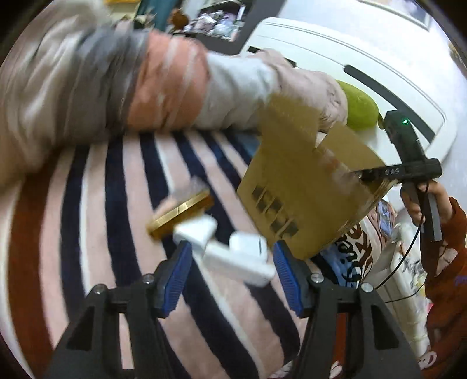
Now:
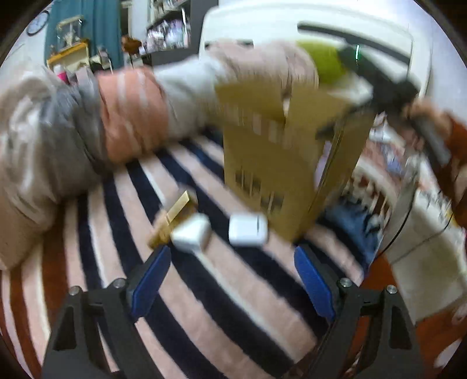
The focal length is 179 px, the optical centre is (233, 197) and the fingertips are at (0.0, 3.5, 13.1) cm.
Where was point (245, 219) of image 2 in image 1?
[249, 235]
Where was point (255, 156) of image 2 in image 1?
[289, 180]
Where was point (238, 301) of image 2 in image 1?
[226, 314]
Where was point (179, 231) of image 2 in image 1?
[182, 227]
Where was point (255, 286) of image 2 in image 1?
[245, 303]
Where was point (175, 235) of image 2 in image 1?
[177, 229]
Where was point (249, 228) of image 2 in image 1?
[251, 244]
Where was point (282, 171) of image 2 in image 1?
[311, 205]
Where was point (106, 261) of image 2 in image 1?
[90, 230]
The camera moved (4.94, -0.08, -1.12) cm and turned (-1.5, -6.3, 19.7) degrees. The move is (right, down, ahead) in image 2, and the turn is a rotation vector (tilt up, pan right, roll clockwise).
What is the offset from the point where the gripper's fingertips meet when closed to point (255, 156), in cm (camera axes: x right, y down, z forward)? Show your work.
In image 1: (289, 180)
Lens distortion: small
Corrected for the turn = (289, 180) rotated by (1.5, 6.3, -19.7) degrees = (301, 152)
Disparity in x = 301 - 255 = 46 px
Pixels from centre = 301 - 233 = 68 px
Depth = (focal length * move right - pixels from centre * move ahead) / disparity = (179 * 4.94 - 68 * (-1.12)) / 46 = (884.26 - (-76.16)) / 46 = 960.42 / 46 = 20.9 cm
Right of the camera ≈ 2.7 cm
Down from the camera ≈ -4.9 cm
From the fingertips = (right, down, depth) - fingertips = (2.7, -4.9, 20.9) - (0.0, 3.5, 13.1) = (2.7, -8.4, 7.8) cm
Would closing now pinch that exact spot? no
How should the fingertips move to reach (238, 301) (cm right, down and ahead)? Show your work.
In image 1: (226, 314)
Lens distortion: too large to triangulate
Depth by eye ≈ 18.1 cm
Right of the camera ≈ 0.5 cm
Down from the camera ≈ 12.0 cm
From the fingertips = (right, down, depth) - fingertips = (0.5, 12.0, 18.1) - (0.0, 3.5, 13.1) = (0.5, 8.5, 5.0) cm
Would closing now pinch that exact spot? no
